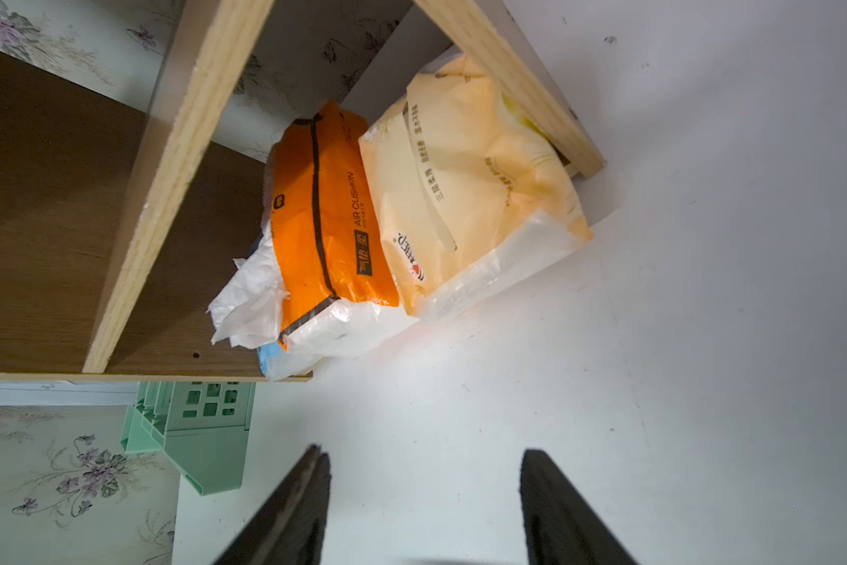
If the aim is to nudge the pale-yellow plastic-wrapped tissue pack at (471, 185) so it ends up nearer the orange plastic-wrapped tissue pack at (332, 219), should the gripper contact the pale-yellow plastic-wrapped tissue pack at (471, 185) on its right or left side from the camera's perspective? Right
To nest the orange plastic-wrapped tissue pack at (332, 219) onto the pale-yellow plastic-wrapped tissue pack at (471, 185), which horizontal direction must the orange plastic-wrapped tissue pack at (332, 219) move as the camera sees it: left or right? Right
